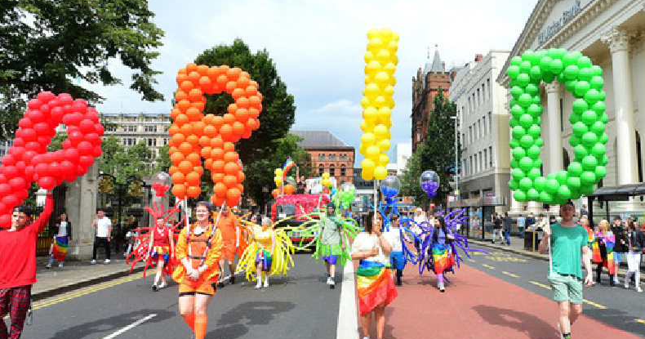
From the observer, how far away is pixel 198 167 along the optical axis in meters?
7.05

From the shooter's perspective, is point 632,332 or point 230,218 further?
point 230,218

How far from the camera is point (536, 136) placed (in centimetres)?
686

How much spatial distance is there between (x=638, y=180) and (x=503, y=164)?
1773 cm

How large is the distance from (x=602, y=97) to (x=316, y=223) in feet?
20.9

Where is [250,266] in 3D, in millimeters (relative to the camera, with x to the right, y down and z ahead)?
(-1495, 2036, 9285)

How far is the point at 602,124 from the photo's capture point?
19.8ft

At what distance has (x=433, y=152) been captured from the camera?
49743 mm

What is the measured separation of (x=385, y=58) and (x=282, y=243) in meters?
4.93

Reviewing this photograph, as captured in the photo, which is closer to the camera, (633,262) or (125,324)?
(125,324)

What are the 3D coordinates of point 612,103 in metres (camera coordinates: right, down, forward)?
(17.52, -4.00, 25.17)

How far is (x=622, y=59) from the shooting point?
22552mm

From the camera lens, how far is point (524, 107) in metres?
6.98

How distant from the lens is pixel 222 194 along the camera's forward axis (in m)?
6.64

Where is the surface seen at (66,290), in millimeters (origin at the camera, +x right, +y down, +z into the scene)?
(-6068, 2883, 10899)

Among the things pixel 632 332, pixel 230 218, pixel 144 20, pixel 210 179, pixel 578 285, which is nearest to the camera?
pixel 578 285

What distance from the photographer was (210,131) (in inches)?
269

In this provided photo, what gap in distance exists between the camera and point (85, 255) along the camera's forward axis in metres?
17.0

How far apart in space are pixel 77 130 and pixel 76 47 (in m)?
11.3

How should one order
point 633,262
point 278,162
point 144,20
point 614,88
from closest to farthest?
point 633,262, point 144,20, point 614,88, point 278,162

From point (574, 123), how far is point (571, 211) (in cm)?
166

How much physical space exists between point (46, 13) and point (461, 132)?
46.2 meters

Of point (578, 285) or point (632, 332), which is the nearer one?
point (578, 285)
